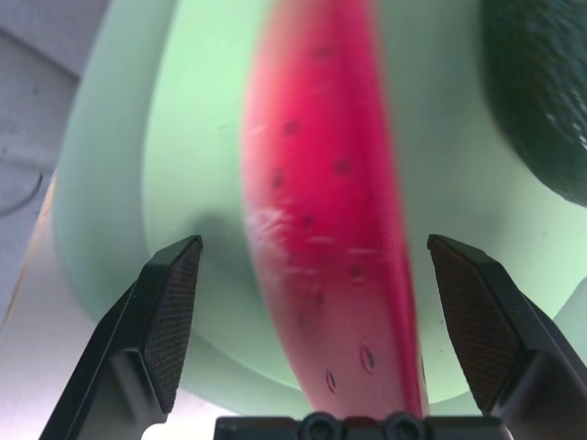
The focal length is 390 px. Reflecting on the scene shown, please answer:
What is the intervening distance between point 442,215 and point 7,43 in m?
0.323

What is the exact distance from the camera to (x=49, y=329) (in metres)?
0.132

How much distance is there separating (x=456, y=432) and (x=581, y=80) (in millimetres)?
97

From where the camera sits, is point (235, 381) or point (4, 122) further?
point (4, 122)

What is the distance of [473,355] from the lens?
3.73 inches

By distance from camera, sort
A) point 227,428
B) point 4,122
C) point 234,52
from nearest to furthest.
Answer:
point 227,428 < point 234,52 < point 4,122

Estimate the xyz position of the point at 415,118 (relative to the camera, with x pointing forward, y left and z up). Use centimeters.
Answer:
(13.8, -4.3, 3.6)

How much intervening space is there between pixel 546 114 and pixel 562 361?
0.236ft

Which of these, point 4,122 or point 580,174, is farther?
point 4,122

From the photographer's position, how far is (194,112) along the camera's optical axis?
0.127m

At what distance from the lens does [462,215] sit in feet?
0.470

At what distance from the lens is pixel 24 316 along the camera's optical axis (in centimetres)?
13.1

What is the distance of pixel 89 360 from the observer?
7.3cm

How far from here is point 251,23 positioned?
12.2 centimetres

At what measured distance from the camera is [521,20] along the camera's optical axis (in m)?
0.112

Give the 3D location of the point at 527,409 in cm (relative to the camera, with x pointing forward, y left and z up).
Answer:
(7.9, -4.8, -3.9)

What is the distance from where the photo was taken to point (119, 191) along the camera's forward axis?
0.423 feet

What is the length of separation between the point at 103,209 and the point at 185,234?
0.094 ft

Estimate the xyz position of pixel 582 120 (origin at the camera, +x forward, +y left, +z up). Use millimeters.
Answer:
(106, -78, 27)

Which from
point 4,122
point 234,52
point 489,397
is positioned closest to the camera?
point 489,397

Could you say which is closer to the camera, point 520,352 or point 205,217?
point 520,352

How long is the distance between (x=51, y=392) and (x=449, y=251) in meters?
0.142
